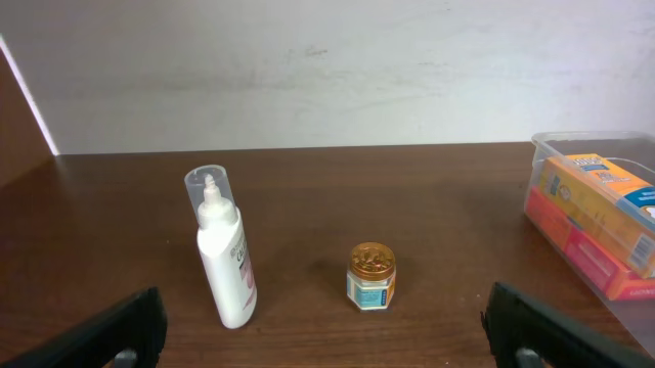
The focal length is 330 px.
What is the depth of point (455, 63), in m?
0.549
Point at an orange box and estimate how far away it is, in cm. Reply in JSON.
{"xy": [604, 205], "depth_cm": 29.4}
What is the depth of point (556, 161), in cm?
35.0
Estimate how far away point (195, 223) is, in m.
0.431
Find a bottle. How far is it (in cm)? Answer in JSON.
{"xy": [227, 268], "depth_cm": 24.9}
